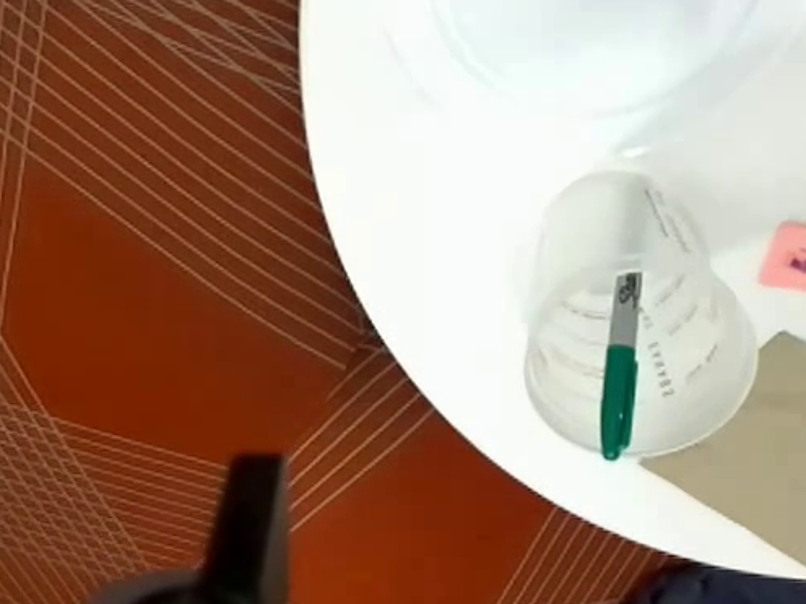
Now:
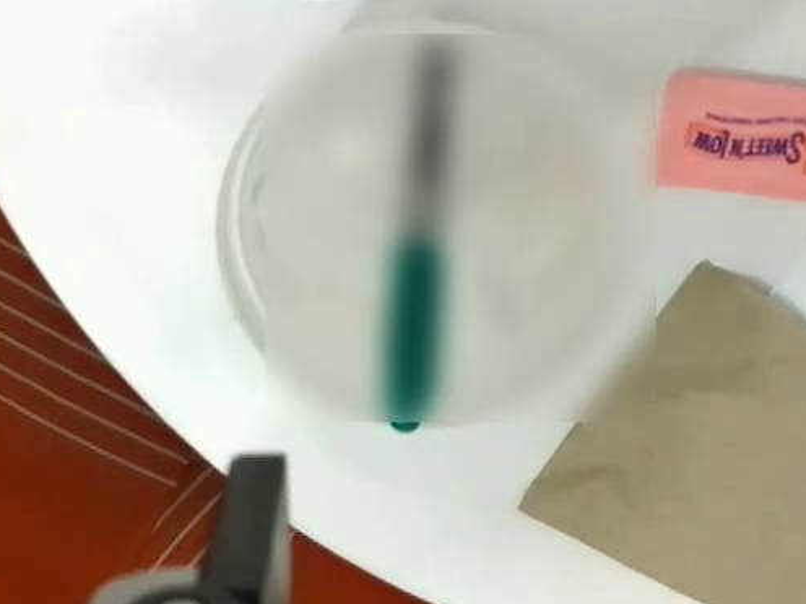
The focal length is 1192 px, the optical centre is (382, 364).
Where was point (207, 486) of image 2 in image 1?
[367, 369]
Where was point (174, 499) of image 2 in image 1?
[342, 378]
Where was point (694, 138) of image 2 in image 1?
[790, 261]
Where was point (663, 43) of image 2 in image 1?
[779, 204]
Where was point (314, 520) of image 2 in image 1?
[503, 458]
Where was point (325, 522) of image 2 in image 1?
[510, 459]
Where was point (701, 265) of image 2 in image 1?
[781, 333]
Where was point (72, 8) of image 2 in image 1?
[408, 152]
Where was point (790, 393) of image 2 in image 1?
out of view
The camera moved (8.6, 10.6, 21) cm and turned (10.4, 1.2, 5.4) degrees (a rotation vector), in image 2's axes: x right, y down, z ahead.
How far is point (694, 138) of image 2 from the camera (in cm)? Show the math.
In image 1: (790, 261)
Lens distortion: small
Without the rotation = (790, 261) rotated by (-10.4, -1.2, -5.4) degrees = (760, 441)
Shift in y = 441 - 138 = 303 px
Pixels from centre = 441 - 364 = 77 px
Depth = (focal length * move down - pixels from centre * move ahead) / shift = (1192 * 10.6 - 77 * 21) / 303 = (12635.2 - 1617) / 303 = 11018.2 / 303 = 36.4 cm
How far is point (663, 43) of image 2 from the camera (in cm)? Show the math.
In image 1: (779, 204)
Lens distortion: small
Without the rotation = (779, 204) rotated by (-10.4, -1.2, -5.4) degrees = (741, 387)
Shift in y = 387 - 43 = 344 px
Pixels from centre = 387 - 364 = 23 px
Depth = (focal length * move down - pixels from centre * move ahead) / shift = (1192 * 10.6 - 23 * 21) / 344 = (12635.2 - 483) / 344 = 12152.2 / 344 = 35.3 cm
